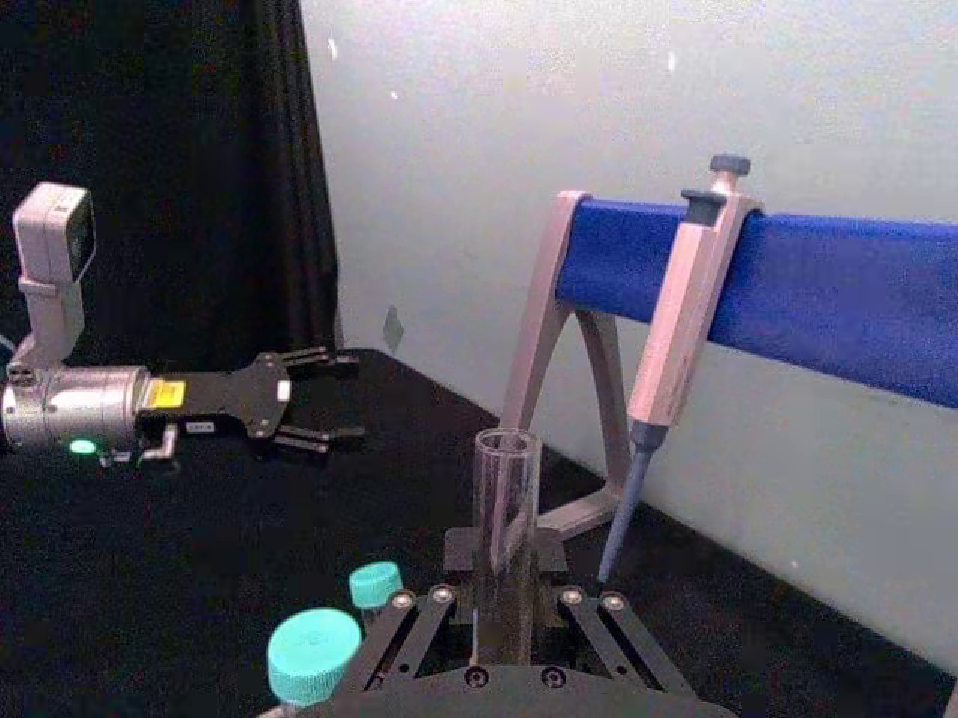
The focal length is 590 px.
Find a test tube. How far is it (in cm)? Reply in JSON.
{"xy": [506, 575], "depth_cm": 14.2}
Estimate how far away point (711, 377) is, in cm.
45.7
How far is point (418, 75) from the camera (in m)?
0.715
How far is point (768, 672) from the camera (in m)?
0.351
